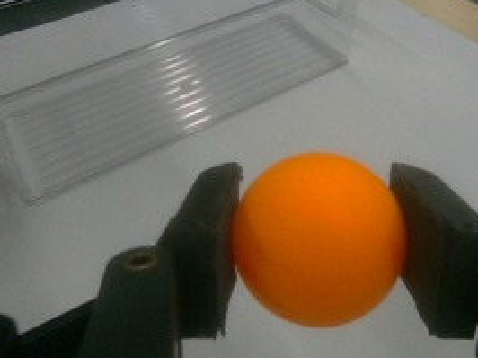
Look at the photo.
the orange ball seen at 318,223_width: 3.6 centimetres
